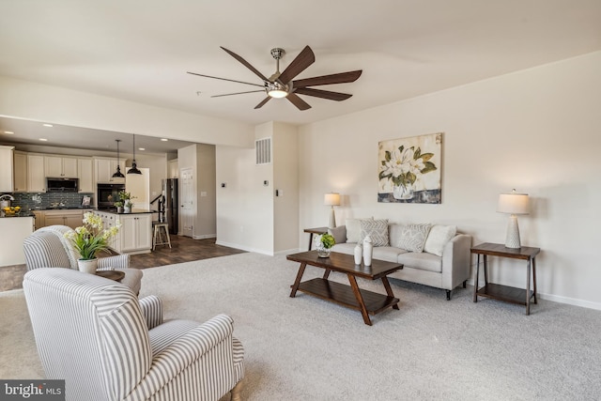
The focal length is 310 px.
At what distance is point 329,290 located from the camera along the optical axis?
3.60m

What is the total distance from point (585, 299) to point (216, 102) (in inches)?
217

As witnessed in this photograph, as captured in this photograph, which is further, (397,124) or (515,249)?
(397,124)

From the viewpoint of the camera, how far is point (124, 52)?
10.5 ft

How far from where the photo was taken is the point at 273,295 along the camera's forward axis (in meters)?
3.87

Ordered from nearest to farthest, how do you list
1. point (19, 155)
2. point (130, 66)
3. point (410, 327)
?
point (410, 327) → point (130, 66) → point (19, 155)

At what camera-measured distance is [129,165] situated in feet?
33.3

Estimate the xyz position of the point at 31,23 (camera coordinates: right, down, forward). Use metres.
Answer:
(-2.34, -1.54, 2.66)

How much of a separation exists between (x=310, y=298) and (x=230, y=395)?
1856 mm

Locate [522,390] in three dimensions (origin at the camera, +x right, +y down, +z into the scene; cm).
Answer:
(148, 126, 204)

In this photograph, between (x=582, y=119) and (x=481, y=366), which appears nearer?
(x=481, y=366)

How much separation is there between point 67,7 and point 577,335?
5.21 meters

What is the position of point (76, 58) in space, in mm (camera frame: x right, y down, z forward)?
(-2460, -1558, 3354)

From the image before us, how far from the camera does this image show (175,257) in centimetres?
607

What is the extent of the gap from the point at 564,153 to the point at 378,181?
7.97 feet

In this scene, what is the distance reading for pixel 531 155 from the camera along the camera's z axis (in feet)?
12.3

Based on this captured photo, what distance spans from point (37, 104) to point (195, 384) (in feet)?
14.9

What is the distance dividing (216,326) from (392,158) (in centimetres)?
410

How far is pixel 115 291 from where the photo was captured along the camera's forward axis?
49.2 inches

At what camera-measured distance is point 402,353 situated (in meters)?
2.48

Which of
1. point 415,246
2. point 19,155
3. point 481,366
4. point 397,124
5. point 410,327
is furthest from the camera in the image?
point 19,155

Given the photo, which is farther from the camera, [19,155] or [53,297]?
[19,155]

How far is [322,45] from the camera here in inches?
121
